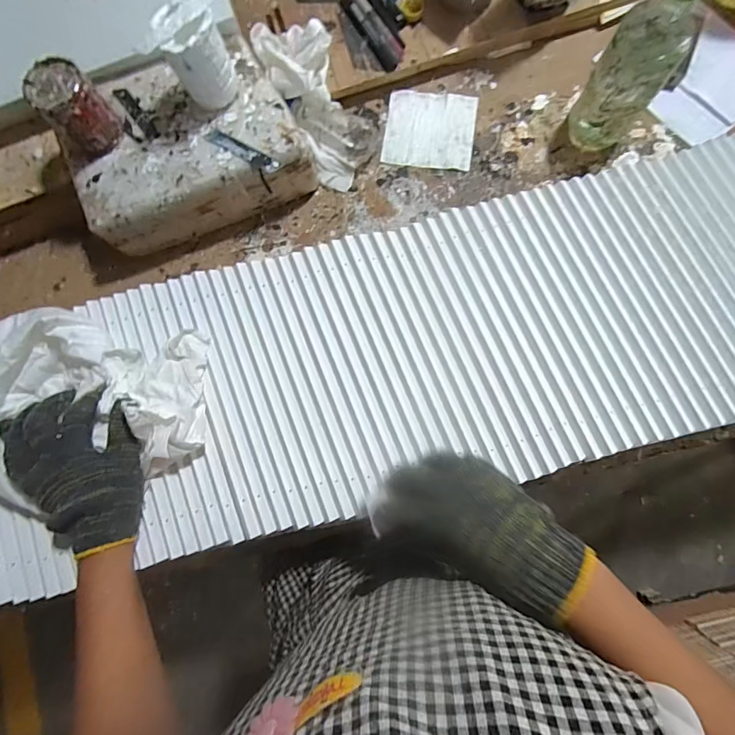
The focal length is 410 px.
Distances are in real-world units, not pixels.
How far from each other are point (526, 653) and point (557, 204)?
1.423 feet

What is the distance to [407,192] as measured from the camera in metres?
0.595

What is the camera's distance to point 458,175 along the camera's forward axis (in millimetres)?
596

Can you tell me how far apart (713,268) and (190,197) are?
0.603m

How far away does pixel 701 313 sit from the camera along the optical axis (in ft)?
1.420

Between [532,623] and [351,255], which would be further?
[351,255]

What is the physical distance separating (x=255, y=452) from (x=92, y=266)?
0.399 meters

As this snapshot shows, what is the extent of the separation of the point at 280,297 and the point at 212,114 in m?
0.268

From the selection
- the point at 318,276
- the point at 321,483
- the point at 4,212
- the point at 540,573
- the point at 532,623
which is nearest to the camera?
the point at 532,623

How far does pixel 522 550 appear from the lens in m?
0.298

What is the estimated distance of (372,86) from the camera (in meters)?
0.607

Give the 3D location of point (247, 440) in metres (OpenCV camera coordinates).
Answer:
(-0.124, 0.075, 0.429)

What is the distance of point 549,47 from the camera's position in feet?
2.059

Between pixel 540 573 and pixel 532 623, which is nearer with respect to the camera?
pixel 532 623

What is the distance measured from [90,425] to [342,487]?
0.248 meters

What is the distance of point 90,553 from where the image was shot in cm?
36.8

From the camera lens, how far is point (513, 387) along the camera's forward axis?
0.424 metres

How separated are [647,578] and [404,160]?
137.5cm

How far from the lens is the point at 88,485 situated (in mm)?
368

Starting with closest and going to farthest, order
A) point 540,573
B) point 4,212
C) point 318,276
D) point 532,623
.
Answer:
point 532,623
point 540,573
point 318,276
point 4,212

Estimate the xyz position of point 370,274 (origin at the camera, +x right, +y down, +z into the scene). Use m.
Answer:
(0.004, -0.103, 0.459)

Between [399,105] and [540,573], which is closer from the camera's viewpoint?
[540,573]

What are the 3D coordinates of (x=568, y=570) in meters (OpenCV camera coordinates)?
(0.140, 0.142, 0.289)
